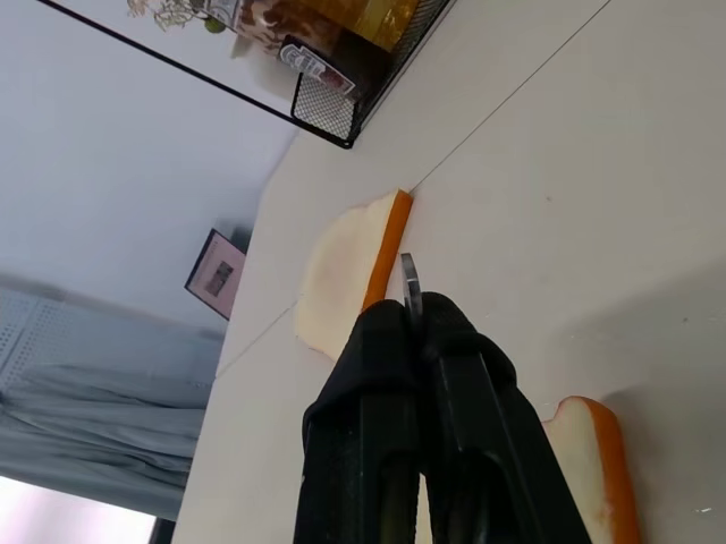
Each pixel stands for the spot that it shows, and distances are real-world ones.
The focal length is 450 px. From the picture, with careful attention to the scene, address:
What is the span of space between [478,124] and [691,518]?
0.646 feet

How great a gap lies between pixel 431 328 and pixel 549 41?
0.635 ft

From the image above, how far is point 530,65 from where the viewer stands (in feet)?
0.710

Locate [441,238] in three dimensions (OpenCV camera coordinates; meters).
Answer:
(0.043, -0.018, 0.234)

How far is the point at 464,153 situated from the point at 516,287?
100mm

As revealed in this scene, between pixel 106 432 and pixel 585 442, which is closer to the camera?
pixel 585 442

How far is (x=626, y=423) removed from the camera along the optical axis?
117 mm

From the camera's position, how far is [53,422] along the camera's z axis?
1.173 metres

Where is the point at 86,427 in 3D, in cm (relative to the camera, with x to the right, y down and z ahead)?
(-73.6, 41.9, 118.9)

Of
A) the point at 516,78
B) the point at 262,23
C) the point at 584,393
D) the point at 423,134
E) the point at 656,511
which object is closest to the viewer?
the point at 656,511

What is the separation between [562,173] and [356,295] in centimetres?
14.4

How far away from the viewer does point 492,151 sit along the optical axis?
22.0 cm

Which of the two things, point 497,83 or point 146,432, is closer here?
point 497,83

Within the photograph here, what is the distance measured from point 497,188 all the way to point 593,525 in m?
0.141

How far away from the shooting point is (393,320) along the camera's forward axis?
0.083m

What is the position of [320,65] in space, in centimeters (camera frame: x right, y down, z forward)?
(-3.7, -19.3, 41.6)

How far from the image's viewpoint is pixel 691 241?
11.9 cm

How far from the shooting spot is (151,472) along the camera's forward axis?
1211 mm

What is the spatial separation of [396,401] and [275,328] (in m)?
0.430

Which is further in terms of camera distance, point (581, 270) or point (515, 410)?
point (581, 270)

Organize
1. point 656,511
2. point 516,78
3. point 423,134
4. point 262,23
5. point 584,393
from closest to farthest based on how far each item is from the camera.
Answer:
point 656,511 < point 584,393 < point 516,78 < point 423,134 < point 262,23

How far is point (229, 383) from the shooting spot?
0.587 metres

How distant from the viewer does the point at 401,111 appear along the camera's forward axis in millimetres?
361
